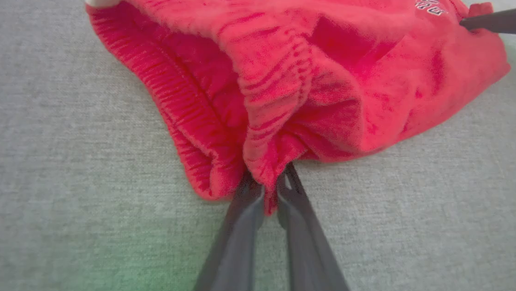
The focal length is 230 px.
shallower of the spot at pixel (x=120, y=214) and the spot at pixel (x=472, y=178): spot at pixel (x=120, y=214)
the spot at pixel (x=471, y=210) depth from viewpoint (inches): 4
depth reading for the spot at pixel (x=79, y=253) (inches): 3
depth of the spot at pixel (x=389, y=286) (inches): 3
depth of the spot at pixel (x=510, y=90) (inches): 6
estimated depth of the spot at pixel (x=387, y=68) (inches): 5
